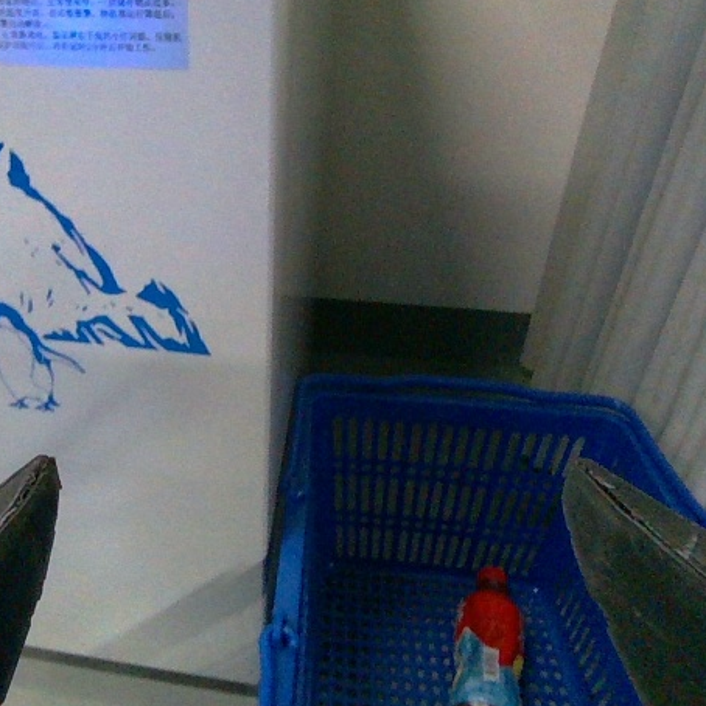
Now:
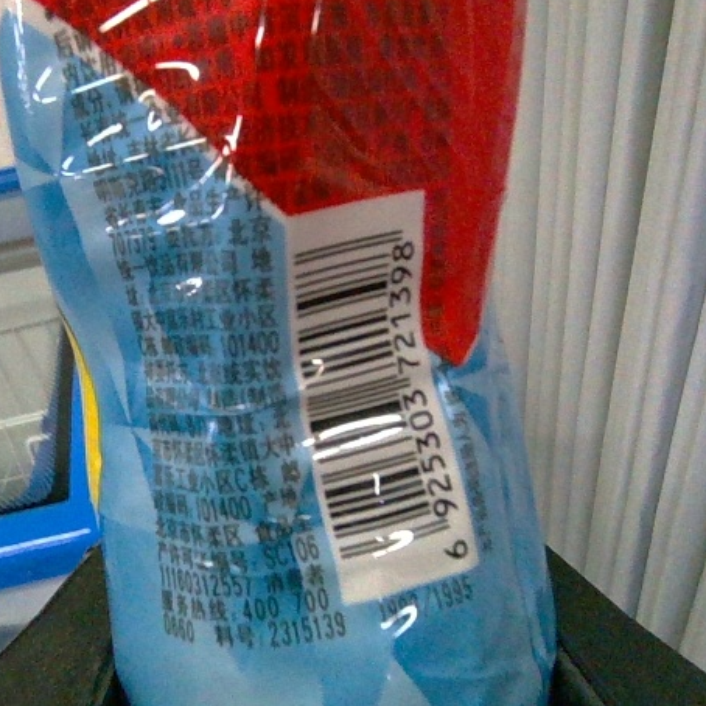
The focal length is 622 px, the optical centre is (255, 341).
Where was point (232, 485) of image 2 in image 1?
moved
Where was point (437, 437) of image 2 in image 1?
moved
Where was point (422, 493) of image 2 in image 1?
moved
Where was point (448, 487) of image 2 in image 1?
moved
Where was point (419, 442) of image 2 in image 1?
moved
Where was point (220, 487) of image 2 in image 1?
moved
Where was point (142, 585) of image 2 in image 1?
moved
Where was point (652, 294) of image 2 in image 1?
out of view
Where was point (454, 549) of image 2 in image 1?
moved
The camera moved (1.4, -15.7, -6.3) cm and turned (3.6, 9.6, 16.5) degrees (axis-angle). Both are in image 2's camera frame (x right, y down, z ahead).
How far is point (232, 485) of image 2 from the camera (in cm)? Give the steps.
In image 1: it moved, so can't triangulate
Depth by eye ~ 6.2 cm
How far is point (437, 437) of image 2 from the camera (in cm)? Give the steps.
In image 1: it moved, so can't triangulate
Depth by eye ~ 6.4 cm
